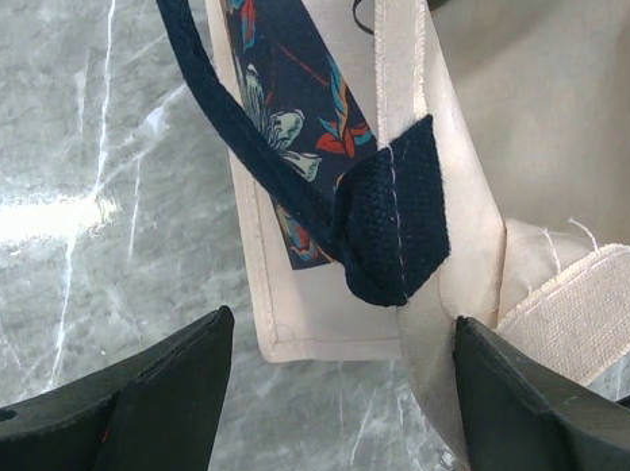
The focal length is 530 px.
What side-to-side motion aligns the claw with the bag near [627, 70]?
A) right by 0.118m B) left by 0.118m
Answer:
A
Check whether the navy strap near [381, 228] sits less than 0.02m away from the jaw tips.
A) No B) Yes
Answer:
A
